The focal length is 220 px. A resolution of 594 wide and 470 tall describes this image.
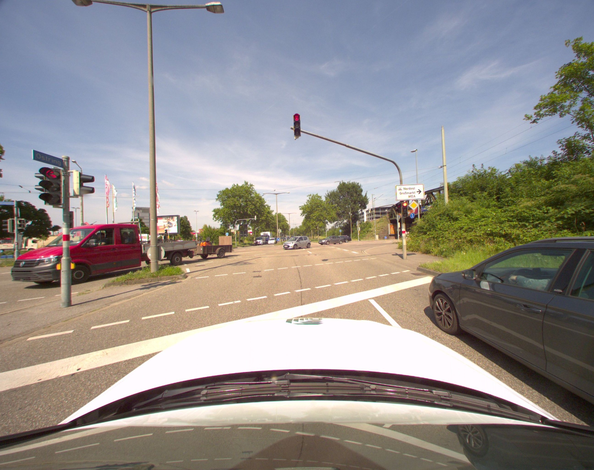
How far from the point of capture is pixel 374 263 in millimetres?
11300

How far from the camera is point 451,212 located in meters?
15.8

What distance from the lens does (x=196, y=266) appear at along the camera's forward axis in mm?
12034

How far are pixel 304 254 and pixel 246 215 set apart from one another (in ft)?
114

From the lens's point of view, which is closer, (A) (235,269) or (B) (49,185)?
(B) (49,185)

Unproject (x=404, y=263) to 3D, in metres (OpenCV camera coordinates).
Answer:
(5.08, 1.43, 10.93)

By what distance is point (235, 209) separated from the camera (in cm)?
4580

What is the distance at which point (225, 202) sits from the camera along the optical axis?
146ft

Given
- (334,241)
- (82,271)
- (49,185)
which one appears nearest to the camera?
(49,185)

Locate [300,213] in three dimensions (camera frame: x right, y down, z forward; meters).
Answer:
(-0.15, -5.31, 60.26)

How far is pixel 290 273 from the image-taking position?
877 cm

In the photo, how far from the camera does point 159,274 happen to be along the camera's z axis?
8.00m

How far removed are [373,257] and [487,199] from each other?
11.7 m

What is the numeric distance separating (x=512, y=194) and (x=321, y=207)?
143 ft

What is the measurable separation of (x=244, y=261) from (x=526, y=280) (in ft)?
42.1

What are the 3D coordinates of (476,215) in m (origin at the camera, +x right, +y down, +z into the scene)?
(10.50, -1.08, 13.29)

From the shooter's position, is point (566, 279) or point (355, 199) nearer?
point (566, 279)

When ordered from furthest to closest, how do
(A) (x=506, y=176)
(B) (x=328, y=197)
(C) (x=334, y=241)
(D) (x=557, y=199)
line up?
(B) (x=328, y=197)
(C) (x=334, y=241)
(A) (x=506, y=176)
(D) (x=557, y=199)

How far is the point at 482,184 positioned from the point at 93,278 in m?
25.2

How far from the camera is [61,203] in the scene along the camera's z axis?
4.93 metres

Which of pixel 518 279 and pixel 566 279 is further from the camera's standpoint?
pixel 518 279

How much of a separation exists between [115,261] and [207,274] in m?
4.10

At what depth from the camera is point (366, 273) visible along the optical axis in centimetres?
842
